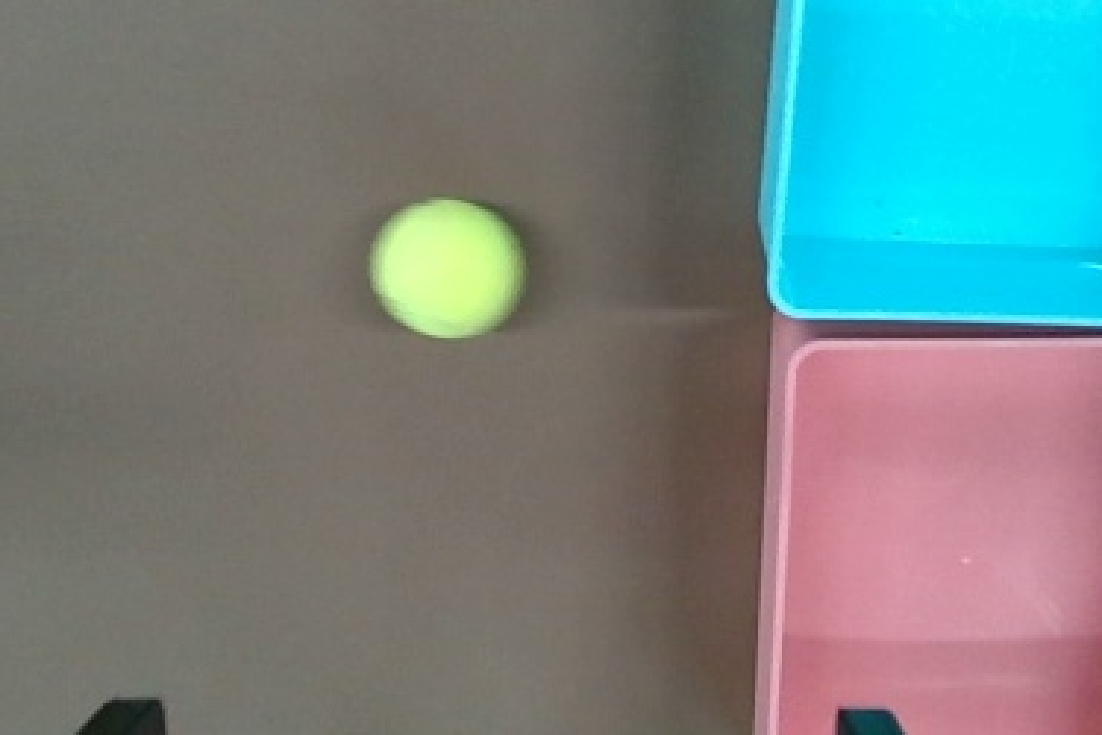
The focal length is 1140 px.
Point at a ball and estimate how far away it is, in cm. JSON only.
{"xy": [445, 257], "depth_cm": 54.0}
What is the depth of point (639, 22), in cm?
54.2
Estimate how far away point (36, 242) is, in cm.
57.7
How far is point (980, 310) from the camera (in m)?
0.485
